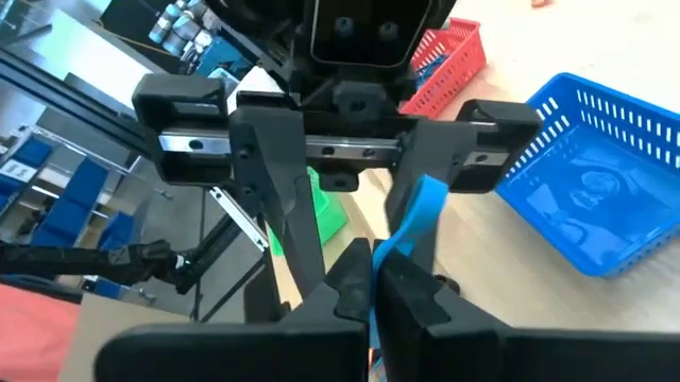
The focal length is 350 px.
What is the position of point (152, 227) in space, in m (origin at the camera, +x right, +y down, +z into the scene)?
(-2.145, 0.382, 3.894)

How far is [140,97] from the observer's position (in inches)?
5.19

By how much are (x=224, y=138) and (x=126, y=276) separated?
69.3 cm

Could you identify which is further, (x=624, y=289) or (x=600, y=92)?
(x=600, y=92)

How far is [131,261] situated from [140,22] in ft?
12.64

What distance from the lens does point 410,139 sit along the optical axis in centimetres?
15.2

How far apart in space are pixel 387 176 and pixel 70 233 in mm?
3819

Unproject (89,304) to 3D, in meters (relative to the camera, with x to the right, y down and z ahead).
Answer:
(-1.572, 0.688, 2.132)

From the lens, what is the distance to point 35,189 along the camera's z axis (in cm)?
334.0

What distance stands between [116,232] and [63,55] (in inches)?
89.50

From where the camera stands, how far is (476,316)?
2.39 inches

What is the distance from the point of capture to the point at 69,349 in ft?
5.85

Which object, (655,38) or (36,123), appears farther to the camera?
(36,123)

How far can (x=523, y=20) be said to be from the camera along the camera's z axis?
1.459ft

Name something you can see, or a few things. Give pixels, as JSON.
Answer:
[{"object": "blue band", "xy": [418, 221]}]

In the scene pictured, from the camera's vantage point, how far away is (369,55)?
0.491ft

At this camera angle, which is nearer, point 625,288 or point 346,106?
point 346,106

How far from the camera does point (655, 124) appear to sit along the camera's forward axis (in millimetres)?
241
